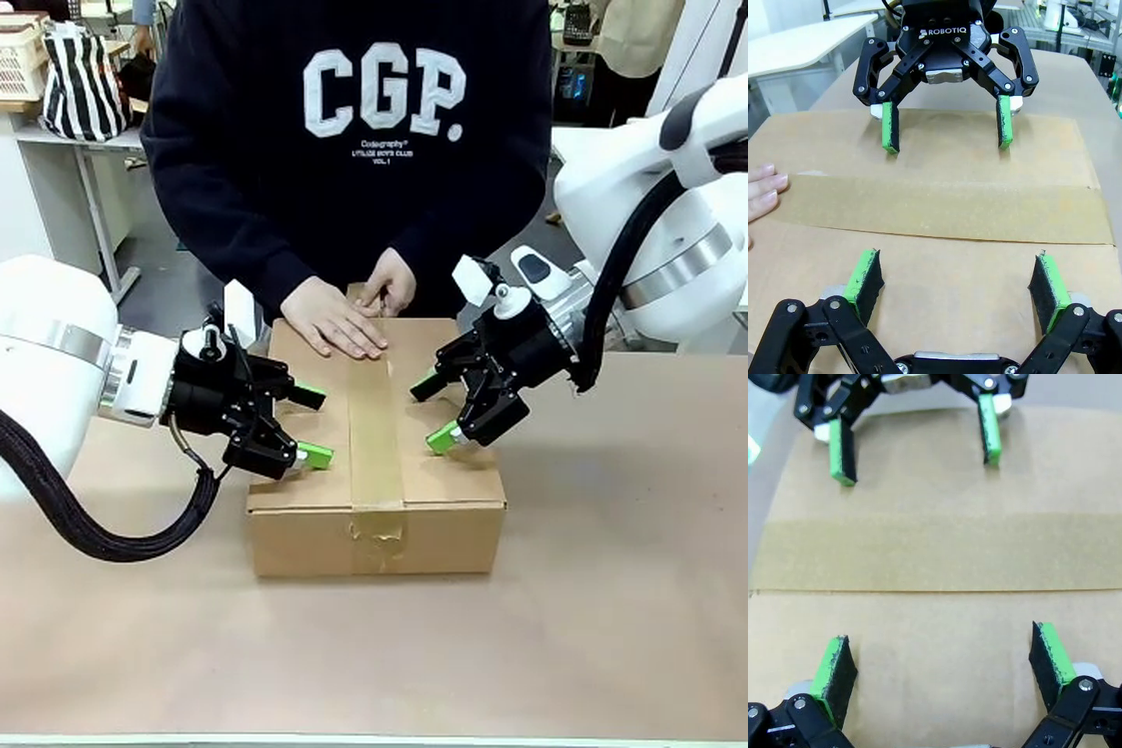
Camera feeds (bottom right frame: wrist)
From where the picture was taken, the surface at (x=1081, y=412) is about nine inches away.
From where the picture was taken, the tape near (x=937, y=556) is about seven inches away.
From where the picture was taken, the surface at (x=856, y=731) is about six inches away.
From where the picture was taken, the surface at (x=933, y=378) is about eight inches away.
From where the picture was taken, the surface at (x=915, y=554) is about seven inches away.
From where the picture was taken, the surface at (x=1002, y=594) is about seven inches away.
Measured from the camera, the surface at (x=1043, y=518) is seven inches away.
